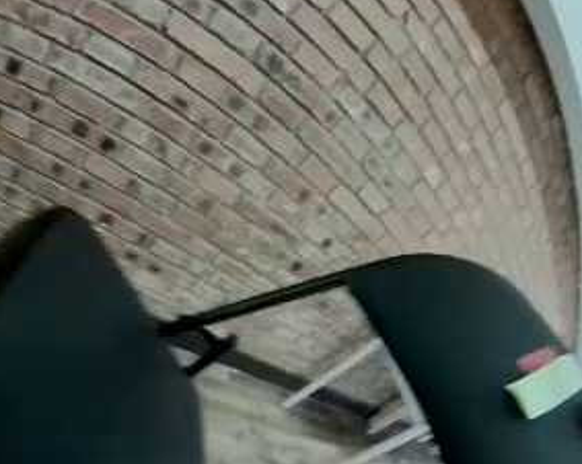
Which is further into the scene, the surface at <190, 274> or the surface at <377, 368>?
the surface at <377, 368>
Find the distance between the surface at <274, 354> and the camera.
110.3 centimetres
whether the surface at <385, 118> is farther from the viewer than the surface at <325, 409>
no
What is the distance between the camera and the surface at <307, 163>?
78.4 centimetres
